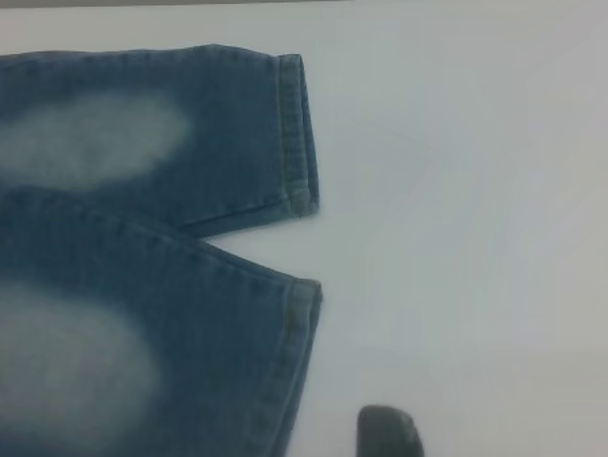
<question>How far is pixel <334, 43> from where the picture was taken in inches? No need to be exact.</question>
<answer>28</answer>
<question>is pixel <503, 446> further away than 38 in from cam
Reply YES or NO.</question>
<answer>NO.</answer>
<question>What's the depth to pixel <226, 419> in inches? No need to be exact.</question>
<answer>19</answer>
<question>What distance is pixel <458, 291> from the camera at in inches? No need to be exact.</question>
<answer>21</answer>
